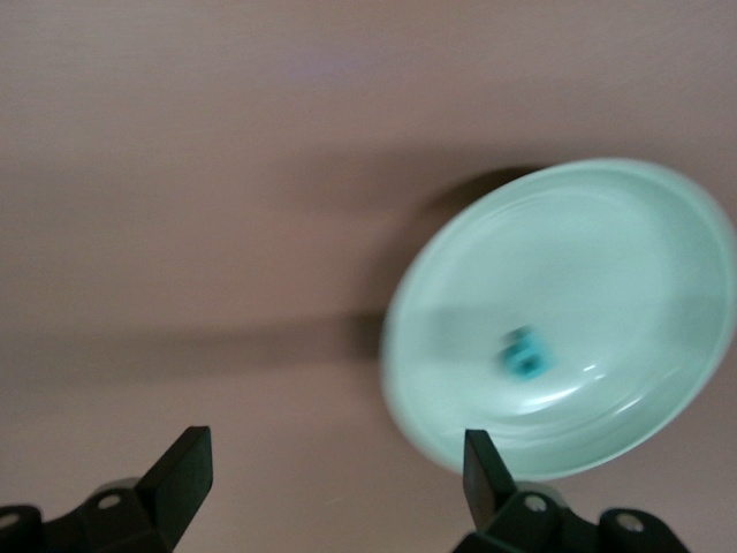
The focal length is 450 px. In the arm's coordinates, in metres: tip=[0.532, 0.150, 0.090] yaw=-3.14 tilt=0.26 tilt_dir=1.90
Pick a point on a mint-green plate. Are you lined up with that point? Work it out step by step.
Mint-green plate: pixel (605, 256)
Where the gripper would land: (335, 322)
Gap right in the image ~ 0.152 m
Gap up in the image ~ 0.036 m
Image right, in the arm's axes = (cos(yaw), sin(yaw)) = (cos(-3.14), sin(-3.14)) = (-1.000, -0.002)
Image up, in the arm's axes = (-sin(yaw), cos(yaw)) = (0.002, -1.000)
Move = gap right * image right + gap up * image up = 0.152 * (-1.000, -0.002) + 0.036 * (0.002, -1.000) = (-0.152, -0.036) m
Target = tip + move = (0.532, 0.150) + (-0.152, -0.036) = (0.380, 0.114) m
Distance to move = sqrt((-0.152)**2 + (-0.036)**2) = 0.156 m
Lined up (within 0.02 m)? 0.156 >= 0.02, so no
